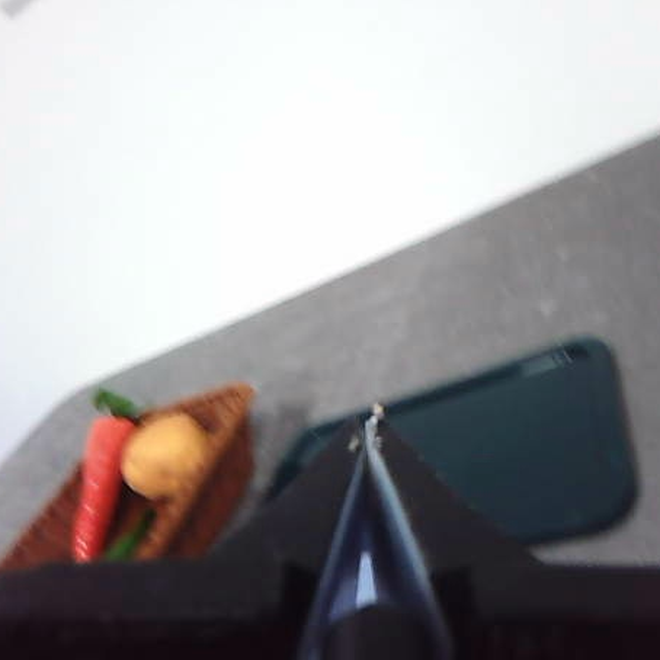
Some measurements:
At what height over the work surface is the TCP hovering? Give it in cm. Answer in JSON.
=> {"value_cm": 20.0}
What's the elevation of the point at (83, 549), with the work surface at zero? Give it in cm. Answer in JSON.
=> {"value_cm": 3.4}
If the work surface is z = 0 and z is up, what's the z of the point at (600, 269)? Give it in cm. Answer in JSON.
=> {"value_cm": 0.0}
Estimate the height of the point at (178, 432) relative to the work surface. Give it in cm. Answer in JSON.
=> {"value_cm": 6.8}
